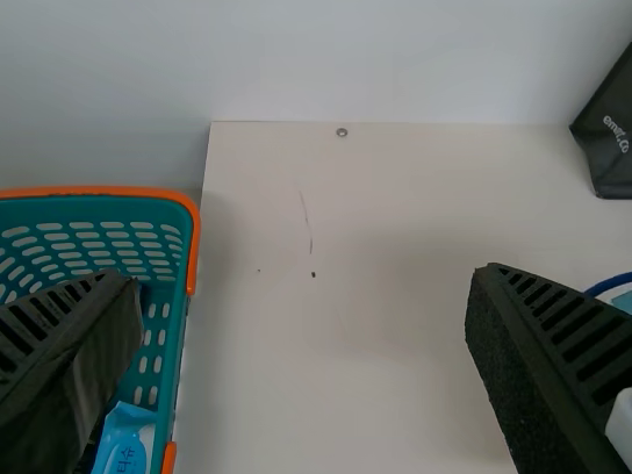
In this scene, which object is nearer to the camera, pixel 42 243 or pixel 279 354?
pixel 279 354

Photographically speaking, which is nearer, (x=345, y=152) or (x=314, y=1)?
(x=314, y=1)

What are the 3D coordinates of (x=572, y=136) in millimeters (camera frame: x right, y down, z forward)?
(352, -138, 605)

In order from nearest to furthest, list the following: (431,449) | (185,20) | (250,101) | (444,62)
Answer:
(431,449) → (185,20) → (444,62) → (250,101)

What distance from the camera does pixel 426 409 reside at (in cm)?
41.9

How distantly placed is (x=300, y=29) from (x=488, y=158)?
0.284 metres

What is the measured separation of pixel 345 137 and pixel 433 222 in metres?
0.161

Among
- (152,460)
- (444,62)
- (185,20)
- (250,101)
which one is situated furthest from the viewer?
(250,101)

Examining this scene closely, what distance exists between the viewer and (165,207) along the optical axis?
485mm

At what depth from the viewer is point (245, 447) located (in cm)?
39.9

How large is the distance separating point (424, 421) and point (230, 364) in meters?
0.190

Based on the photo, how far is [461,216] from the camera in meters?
0.529

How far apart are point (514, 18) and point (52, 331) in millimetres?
541

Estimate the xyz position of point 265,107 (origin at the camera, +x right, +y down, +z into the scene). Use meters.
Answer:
(-0.063, -0.164, 0.576)

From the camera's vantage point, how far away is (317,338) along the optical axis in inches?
17.75

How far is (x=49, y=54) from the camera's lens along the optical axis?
1.659 ft

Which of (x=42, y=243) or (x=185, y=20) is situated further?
(x=42, y=243)

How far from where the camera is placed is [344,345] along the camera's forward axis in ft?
1.469

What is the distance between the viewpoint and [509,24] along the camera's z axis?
489 mm

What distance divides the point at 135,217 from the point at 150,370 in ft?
0.641

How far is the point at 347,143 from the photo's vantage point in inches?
22.87

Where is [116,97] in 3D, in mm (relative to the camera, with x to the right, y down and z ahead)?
(-241, -169, 557)

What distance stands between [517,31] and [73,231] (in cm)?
55.1
